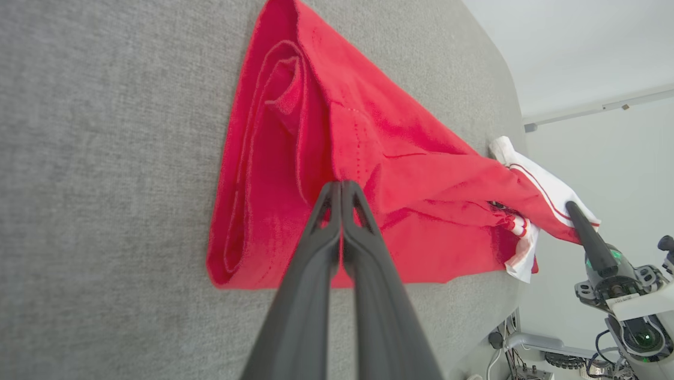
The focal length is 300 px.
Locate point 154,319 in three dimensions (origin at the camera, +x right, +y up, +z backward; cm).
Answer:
(-6.1, -4.3, -9.7)

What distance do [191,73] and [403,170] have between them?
12.4 centimetres

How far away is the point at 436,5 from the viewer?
297 millimetres

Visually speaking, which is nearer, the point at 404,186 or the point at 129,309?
the point at 129,309

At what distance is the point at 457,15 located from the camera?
1.139ft

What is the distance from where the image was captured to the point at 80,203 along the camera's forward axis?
0.270ft

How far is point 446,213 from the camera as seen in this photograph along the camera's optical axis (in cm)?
23.8

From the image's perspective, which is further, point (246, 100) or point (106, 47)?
point (246, 100)

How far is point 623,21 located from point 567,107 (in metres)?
0.489

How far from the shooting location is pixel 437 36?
28.9 centimetres

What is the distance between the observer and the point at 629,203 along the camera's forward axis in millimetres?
994

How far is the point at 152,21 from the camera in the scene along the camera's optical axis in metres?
0.097

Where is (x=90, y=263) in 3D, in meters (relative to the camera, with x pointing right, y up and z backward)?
(-0.073, -0.022, -0.084)

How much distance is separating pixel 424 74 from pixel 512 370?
1.318 metres

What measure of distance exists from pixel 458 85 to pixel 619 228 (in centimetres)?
112.3

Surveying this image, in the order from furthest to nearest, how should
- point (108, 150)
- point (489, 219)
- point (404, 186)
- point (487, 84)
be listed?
point (487, 84), point (489, 219), point (404, 186), point (108, 150)

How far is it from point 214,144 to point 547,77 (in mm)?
1070

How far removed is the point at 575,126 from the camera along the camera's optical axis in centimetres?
111.5

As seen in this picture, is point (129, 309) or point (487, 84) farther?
point (487, 84)

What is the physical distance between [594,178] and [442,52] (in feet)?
3.742

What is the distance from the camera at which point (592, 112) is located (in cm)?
108.2

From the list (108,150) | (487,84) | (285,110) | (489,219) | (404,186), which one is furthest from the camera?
(487,84)

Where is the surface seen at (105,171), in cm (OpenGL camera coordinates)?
(-7.1, 0.6, -8.7)
